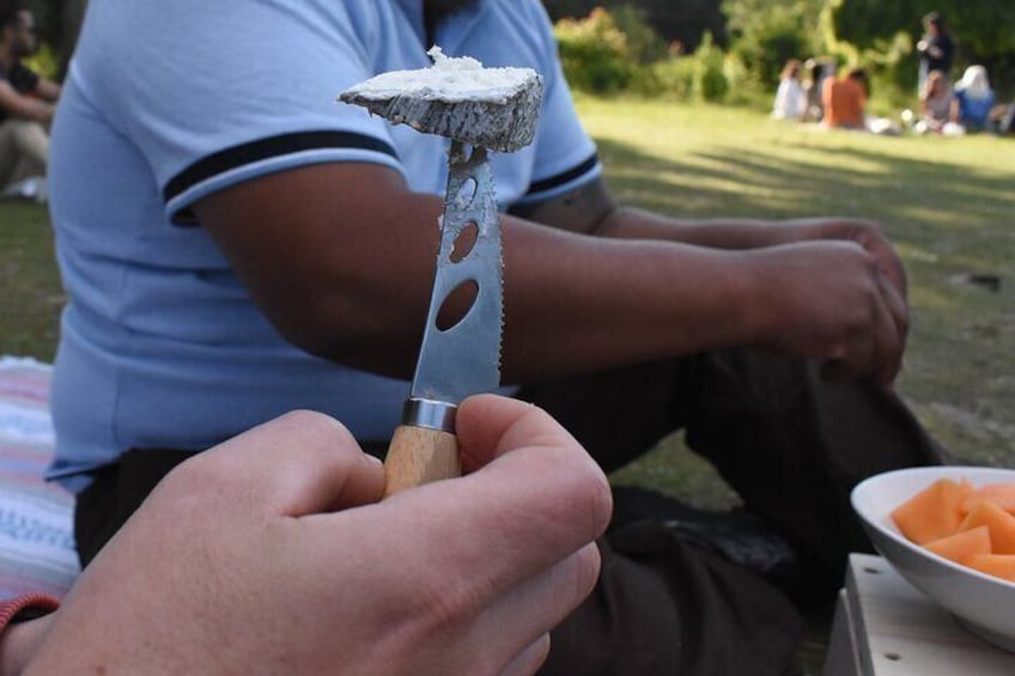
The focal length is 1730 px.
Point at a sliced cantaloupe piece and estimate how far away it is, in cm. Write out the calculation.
Location: (933, 511)
Edges: (903, 533), (971, 483)
Size in the image = sqrt((971 - 903)^2 + (533 - 483)^2) = 84 px
Actual size: about 4.0 cm
Depth = focal length * actual size / size in the image = 1730 * 4.0 / 84 = 82.4 cm
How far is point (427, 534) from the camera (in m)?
0.561
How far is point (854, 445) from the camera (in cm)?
102.8
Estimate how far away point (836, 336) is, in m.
0.911
